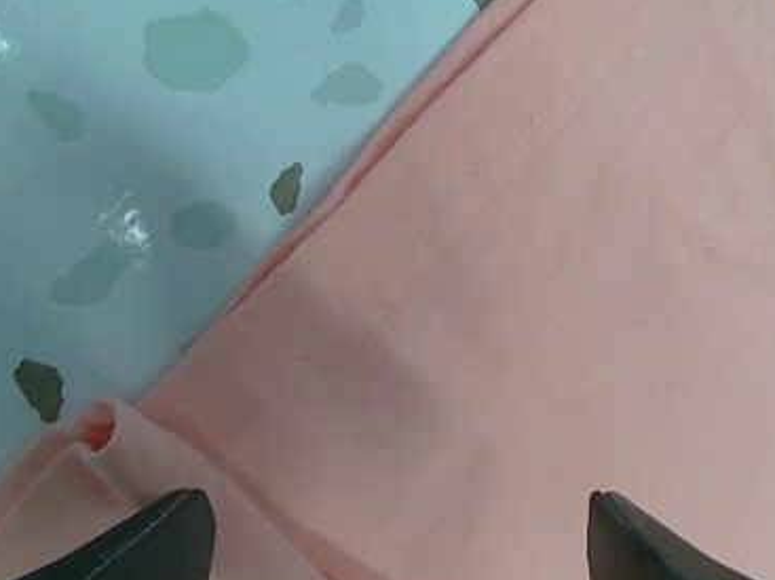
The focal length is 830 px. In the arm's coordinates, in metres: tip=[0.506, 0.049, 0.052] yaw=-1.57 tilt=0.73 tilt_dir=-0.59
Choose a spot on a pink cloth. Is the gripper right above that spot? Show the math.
Pink cloth: at (605, 268)
Going straight down, the gripper lands at: (324, 443)
Gap right in the image ≈ 0.074 m
Gap up in the image ≈ 0.035 m
Image right, in the arm's axes = (cos(yaw), sin(yaw)) = (cos(-1.57), sin(-1.57)) = (0.001, -1.000)
Image up, in the arm's axes = (-sin(yaw), cos(yaw)) = (1.000, 0.001)
Move = gap right * image right + gap up * image up = 0.074 * (0.001, -1.000) + 0.035 * (1.000, 0.001) = (0.035, -0.074) m
Goal = tip + move = (0.506, 0.049) + (0.035, -0.074) = (0.541, -0.025) m
Length of the move = sqrt(0.035^2 + (-0.074)^2) = 0.082 m
Lined up (within 0.02 m)? 0.082 >= 0.02, so no
